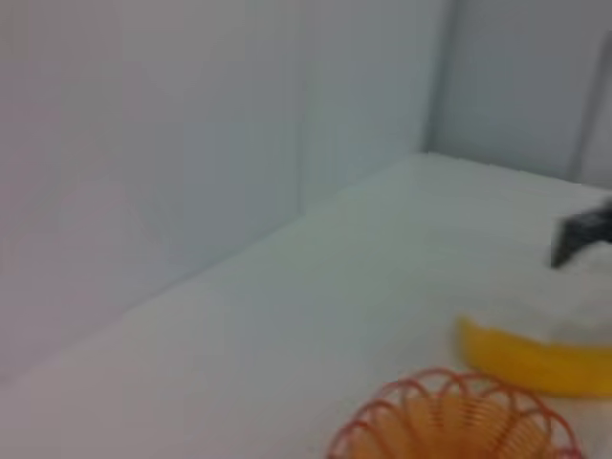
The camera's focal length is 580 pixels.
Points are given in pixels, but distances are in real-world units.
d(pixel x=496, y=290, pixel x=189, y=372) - 12.8 inches
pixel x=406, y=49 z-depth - 32.9 inches
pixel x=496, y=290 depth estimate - 23.9 inches
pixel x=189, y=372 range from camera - 18.6 inches
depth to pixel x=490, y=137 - 39.4 inches
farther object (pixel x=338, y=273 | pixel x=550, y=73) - pixel x=550, y=73
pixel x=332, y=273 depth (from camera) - 24.7 inches
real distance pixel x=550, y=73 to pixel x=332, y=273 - 21.3 inches
